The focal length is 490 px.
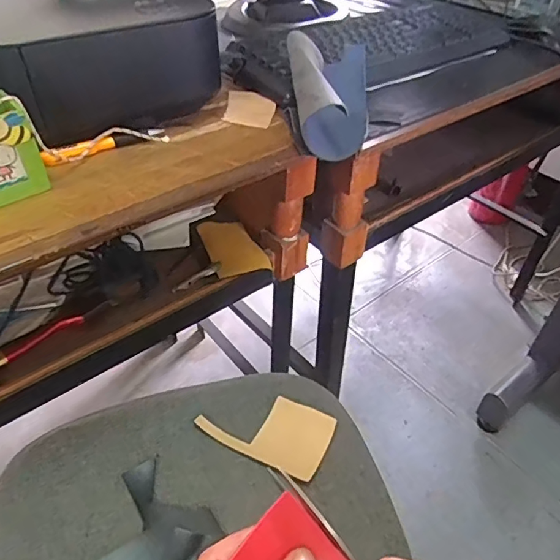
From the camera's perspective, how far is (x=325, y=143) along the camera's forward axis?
525 millimetres

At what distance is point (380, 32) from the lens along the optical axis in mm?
721

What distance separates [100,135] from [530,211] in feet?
5.501

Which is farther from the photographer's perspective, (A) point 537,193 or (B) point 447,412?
(A) point 537,193

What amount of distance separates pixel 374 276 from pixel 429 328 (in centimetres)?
24.8

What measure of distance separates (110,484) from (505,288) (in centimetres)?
129.3

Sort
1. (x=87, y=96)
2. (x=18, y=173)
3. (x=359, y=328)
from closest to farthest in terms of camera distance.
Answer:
(x=18, y=173) → (x=87, y=96) → (x=359, y=328)

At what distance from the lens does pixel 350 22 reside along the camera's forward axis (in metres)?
0.729

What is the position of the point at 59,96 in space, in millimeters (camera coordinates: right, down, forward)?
(-212, -176, 471)

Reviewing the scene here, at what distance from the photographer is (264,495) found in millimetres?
512

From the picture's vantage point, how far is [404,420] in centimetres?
115.0

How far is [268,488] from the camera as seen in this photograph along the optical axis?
0.516 meters

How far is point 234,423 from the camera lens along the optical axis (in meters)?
0.572

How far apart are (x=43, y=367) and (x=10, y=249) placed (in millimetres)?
177

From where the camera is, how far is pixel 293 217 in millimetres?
615

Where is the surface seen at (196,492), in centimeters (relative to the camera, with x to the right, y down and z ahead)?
(-8.8, 22.4, 51.6)

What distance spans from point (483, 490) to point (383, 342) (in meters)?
0.432

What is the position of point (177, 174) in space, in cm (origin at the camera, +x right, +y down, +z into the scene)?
(-10.0, -10.4, 48.0)

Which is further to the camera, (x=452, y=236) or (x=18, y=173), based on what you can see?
(x=452, y=236)

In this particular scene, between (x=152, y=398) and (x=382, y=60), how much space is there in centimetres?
53.7

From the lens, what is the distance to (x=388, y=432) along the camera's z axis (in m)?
1.127

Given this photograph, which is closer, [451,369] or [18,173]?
[18,173]

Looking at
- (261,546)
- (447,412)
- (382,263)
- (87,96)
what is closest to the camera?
(261,546)
